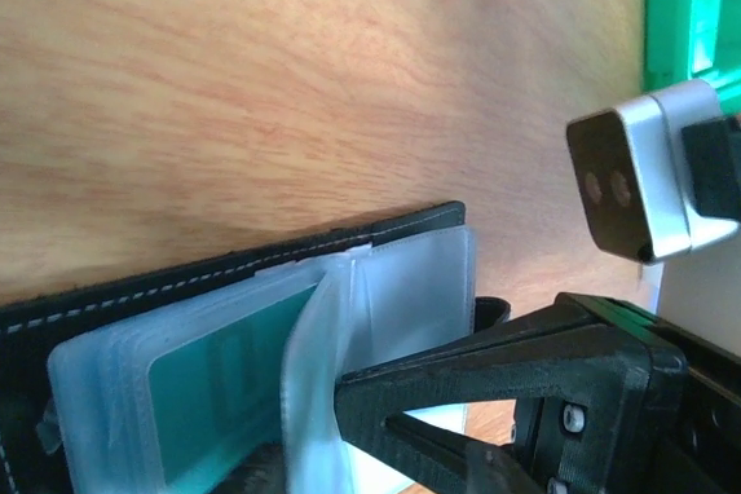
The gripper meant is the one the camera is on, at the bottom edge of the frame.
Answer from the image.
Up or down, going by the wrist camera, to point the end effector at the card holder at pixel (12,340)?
Up

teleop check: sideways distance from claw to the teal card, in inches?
Left 1.3 inches

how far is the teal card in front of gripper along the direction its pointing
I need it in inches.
Around 0.5 inches

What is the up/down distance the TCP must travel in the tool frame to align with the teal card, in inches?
Up 0.4 inches

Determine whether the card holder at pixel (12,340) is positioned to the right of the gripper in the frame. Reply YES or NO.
NO

